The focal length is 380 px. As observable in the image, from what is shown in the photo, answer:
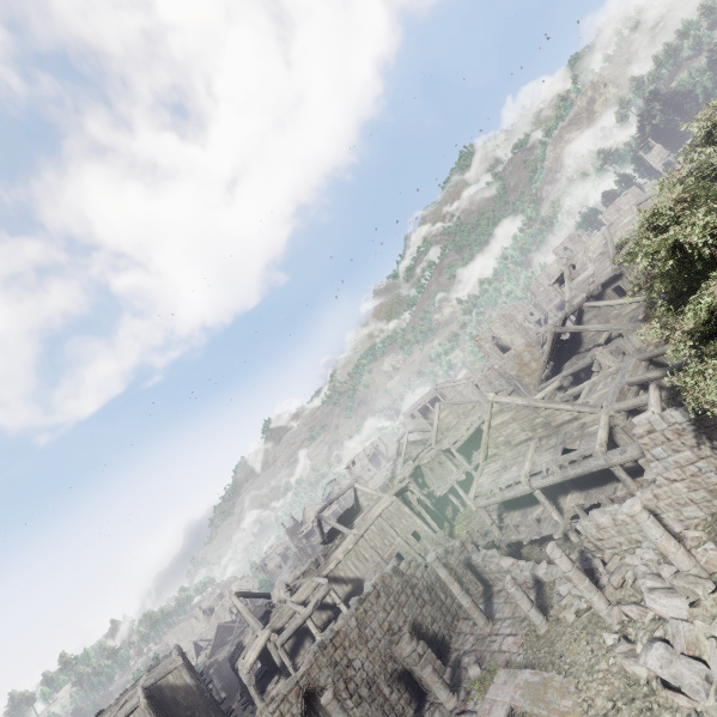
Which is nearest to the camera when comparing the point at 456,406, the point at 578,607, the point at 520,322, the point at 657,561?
the point at 657,561

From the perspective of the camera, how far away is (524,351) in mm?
49796

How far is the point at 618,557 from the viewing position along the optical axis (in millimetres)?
13756

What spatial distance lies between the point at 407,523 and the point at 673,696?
1020 inches

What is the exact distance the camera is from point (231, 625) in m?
69.1

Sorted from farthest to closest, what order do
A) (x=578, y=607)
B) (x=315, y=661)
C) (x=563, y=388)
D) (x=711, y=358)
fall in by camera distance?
(x=563, y=388)
(x=315, y=661)
(x=578, y=607)
(x=711, y=358)

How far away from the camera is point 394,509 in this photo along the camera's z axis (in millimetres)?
34097

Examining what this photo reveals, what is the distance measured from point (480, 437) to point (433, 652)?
2423 cm

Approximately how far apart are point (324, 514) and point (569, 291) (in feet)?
201

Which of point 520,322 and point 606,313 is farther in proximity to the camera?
point 520,322

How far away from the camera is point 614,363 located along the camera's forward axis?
20949 mm

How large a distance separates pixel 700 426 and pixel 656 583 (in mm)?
4732

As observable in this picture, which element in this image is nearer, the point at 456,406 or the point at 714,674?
the point at 714,674

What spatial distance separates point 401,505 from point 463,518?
569cm

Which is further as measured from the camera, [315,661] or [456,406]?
[456,406]

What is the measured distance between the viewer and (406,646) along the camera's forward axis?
1766cm

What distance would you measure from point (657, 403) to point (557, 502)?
8.21 m

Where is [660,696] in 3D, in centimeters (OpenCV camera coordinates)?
(747, 835, 953)

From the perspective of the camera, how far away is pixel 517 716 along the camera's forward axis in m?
13.0

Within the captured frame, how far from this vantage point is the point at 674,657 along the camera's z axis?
367 inches

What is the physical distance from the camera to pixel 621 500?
53.9ft

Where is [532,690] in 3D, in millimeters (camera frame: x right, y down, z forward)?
(5811, 11075, 12892)

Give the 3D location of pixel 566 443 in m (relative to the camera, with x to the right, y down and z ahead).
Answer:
(9.82, 4.01, 18.01)
